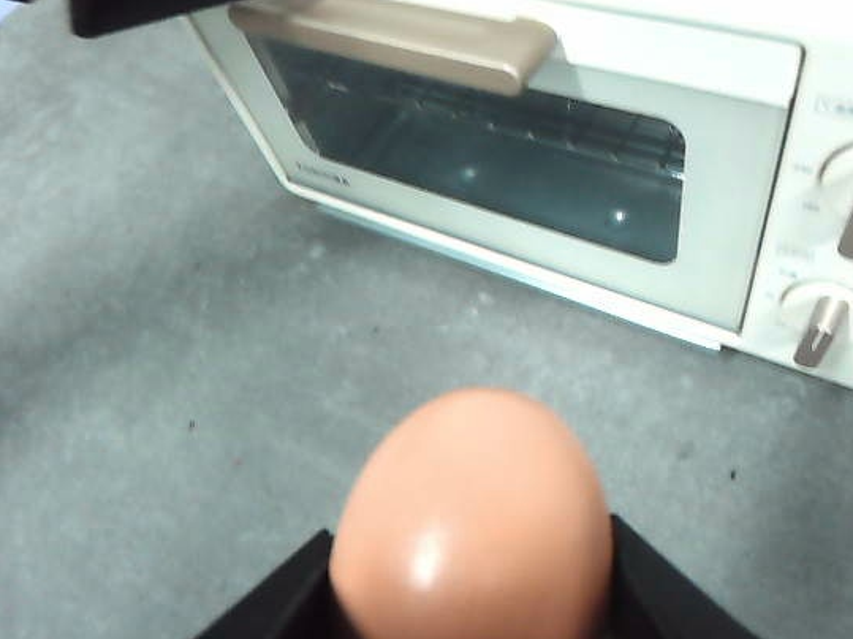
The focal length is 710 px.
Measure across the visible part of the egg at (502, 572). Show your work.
Physical size: about 3.9 cm
Edge pixels: (329, 572), (610, 572)
Size in the image = 610 - 329 = 281 px
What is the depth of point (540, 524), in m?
0.09
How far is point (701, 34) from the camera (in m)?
0.22
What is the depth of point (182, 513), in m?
0.40
